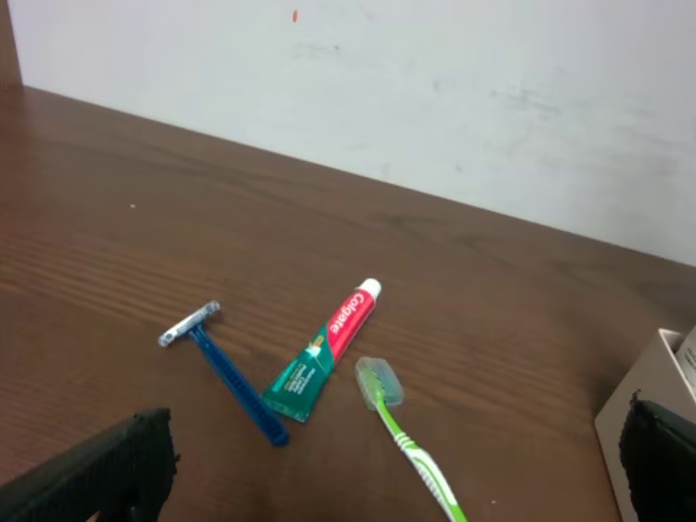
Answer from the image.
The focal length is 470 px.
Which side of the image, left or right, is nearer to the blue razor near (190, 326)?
left

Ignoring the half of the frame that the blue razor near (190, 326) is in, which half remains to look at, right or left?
right

